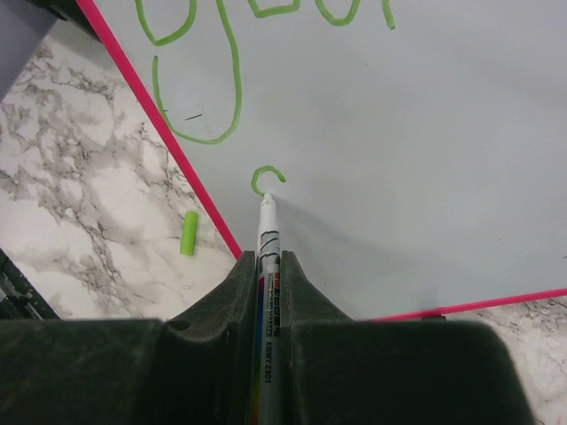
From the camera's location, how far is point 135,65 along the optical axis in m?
0.151

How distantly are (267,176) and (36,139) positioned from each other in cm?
41.0

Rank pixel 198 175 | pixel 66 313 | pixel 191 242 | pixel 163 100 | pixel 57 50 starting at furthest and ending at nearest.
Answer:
pixel 57 50 → pixel 66 313 → pixel 191 242 → pixel 198 175 → pixel 163 100

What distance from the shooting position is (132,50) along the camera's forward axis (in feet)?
0.483

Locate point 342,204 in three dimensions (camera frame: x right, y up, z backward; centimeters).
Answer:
(3.0, 0.5, -18.8)

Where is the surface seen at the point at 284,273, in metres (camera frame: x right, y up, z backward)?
(0.000, -0.020, -0.120)

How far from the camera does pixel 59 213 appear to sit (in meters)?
0.397

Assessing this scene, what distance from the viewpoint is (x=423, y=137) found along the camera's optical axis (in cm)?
16.3

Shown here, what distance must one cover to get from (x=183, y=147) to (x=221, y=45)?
53mm

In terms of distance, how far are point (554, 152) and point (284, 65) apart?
13.3cm

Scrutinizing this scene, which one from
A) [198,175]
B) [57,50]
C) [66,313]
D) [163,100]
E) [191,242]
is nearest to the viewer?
[163,100]

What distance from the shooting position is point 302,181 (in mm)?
181

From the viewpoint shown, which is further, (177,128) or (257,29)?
(177,128)

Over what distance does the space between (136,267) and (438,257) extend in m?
0.279

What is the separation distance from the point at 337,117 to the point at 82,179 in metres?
0.351

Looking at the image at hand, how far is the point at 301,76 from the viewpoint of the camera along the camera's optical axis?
0.492 ft

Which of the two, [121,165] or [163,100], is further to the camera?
[121,165]

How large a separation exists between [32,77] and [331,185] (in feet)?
1.652

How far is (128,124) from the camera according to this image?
39.4cm

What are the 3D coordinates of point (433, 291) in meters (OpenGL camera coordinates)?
(0.096, -0.050, -0.225)

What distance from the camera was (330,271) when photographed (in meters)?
0.219

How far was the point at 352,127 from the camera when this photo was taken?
0.532ft
